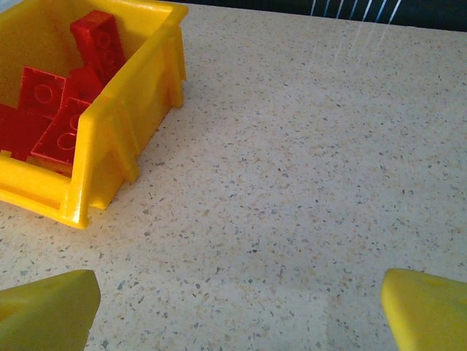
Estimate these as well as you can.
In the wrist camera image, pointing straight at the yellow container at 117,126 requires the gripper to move up.
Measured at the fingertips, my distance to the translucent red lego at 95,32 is 23.3 centimeters.
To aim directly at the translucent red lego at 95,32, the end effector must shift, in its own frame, up.
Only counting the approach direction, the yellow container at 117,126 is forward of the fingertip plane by 10.0 centimeters.
